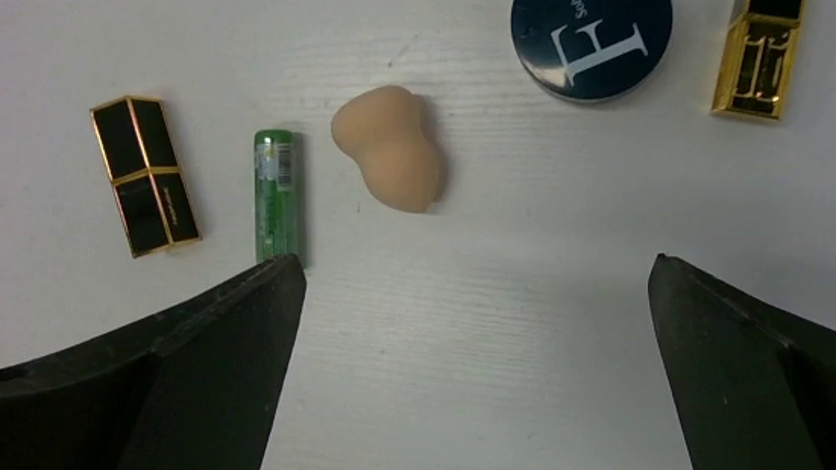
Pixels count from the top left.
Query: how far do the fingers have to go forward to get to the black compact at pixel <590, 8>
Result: 0.122 m
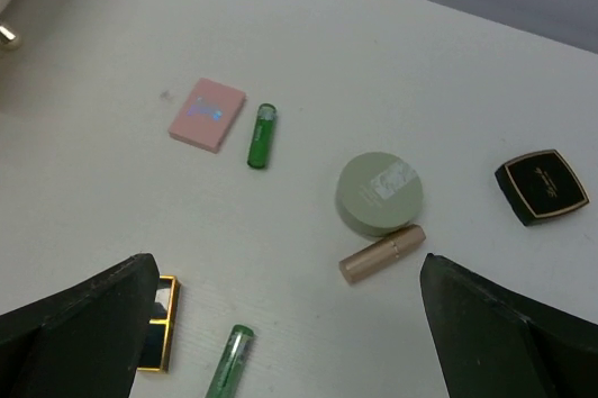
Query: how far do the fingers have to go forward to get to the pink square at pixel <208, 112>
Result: 0.276 m
